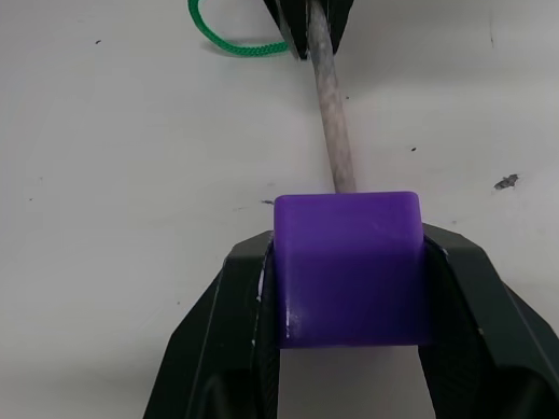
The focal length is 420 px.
I need the width of the purple block at column 349, row 267.
Around 2.8 cm across.
At what distance from the camera does the purple block at column 349, row 267 appear?
Depth: 7.8 cm.
